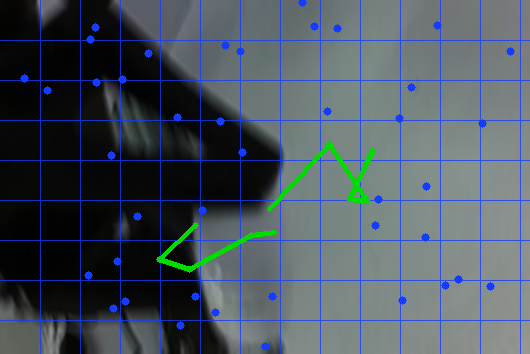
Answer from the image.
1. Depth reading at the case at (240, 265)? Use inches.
5.0 in
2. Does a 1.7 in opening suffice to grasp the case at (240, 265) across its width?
yes
